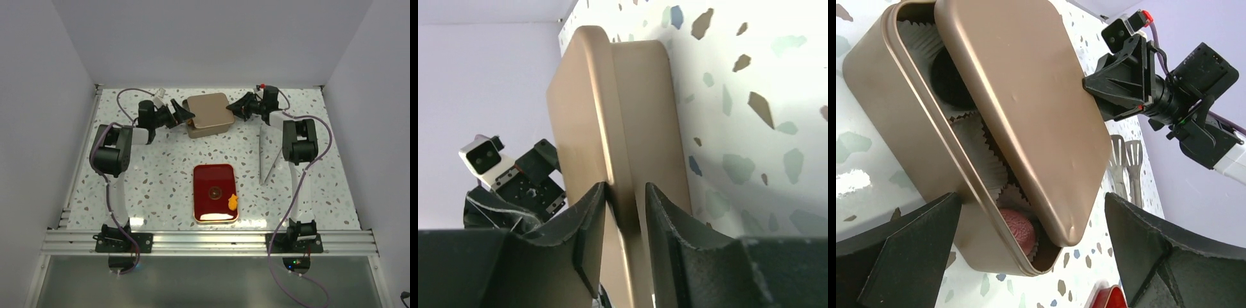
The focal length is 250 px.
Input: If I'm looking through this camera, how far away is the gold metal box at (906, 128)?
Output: 139 mm.
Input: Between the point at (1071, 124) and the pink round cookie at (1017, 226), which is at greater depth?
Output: The point at (1071, 124).
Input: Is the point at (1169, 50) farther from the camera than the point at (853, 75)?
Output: Yes.
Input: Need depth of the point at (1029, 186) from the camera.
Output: 148 mm.
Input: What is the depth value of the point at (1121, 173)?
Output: 457 mm.
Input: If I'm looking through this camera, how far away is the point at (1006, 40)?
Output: 156 mm.
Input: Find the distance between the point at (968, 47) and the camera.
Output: 127 mm.
